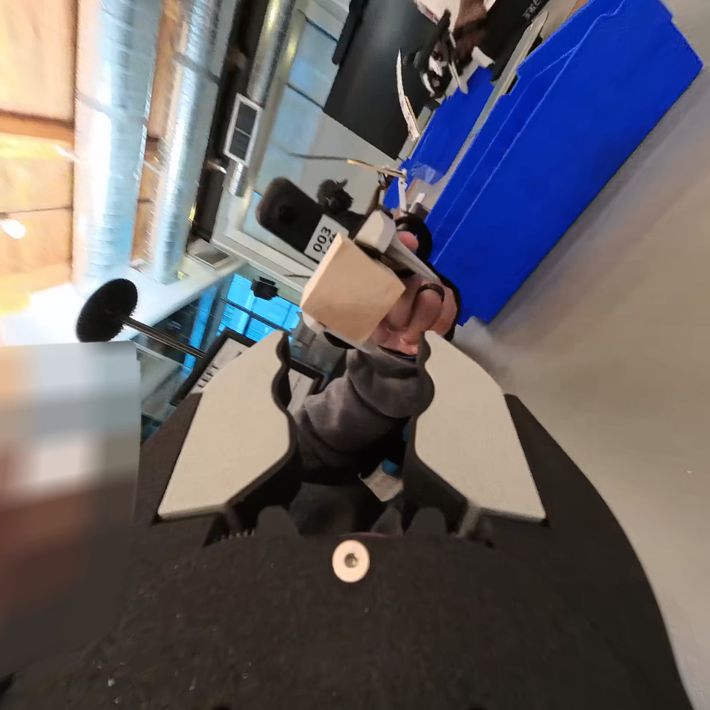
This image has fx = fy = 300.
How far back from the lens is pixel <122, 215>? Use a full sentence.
In this image, the depth of pixel <122, 215> is roughly 268.7 centimetres.
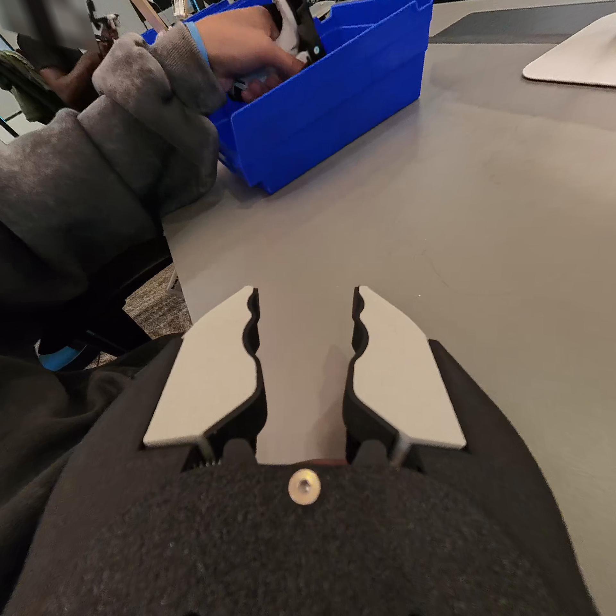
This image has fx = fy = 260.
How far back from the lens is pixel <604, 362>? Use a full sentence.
In this image, the depth of pixel <604, 362> is roughly 14.4 centimetres.
